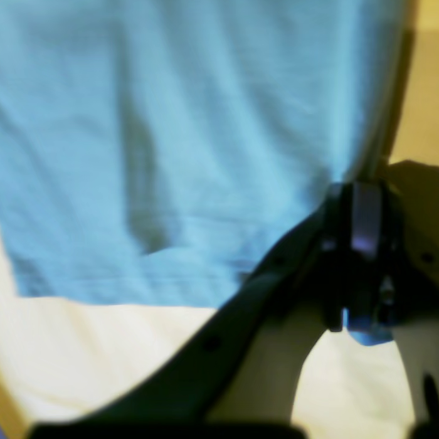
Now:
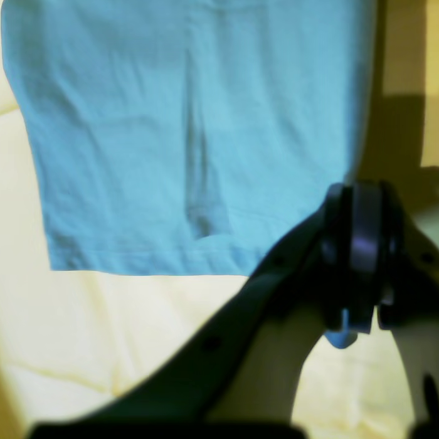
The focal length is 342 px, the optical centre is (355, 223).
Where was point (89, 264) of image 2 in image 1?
[53, 291]
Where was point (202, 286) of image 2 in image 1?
[179, 317]
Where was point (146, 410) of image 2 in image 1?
on the gripper
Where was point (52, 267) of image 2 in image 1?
[17, 294]
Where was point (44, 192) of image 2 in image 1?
out of view
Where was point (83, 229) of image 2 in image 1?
[41, 251]
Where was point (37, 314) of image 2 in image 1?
[20, 339]
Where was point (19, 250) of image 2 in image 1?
out of view
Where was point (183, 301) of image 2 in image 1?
[161, 333]
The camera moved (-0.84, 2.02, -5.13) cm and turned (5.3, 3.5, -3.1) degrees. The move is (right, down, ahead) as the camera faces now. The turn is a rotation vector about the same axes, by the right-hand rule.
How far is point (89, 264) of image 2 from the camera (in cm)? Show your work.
Same point in image 1: (53, 291)
Lens distortion: small
With the camera's turn undone = (53, 291) rotated by (-5.3, -3.5, 3.1) degrees = (2, 311)
Shift in x = 2 − 89 = -87 px
Pixels from centre = 2 − 355 = -353 px
Depth = (focal length × move right − pixels from centre × move ahead) ÷ shift = (342 × (-0.84) − (-353) × (-5.13)) ÷ (-87) = (-287.28 − 1810.89) ÷ (-87) = -2098.17 ÷ (-87) = 24.1 cm
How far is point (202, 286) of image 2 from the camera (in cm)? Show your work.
Same point in image 1: (179, 317)
Lens distortion: small
With the camera's turn undone = (179, 317) rotated by (-5.3, -3.5, 3.1) degrees = (140, 345)
Shift in x = 140 − 202 = -62 px
Pixels from centre = 140 − 355 = -215 px
Depth = (focal length × move right − pixels from centre × move ahead) ÷ shift = (342 × (-0.84) − (-215) × (-5.13)) ÷ (-62) = (-287.28 − 1102.95) ÷ (-62) = -1390.23 ÷ (-62) = 22.4 cm
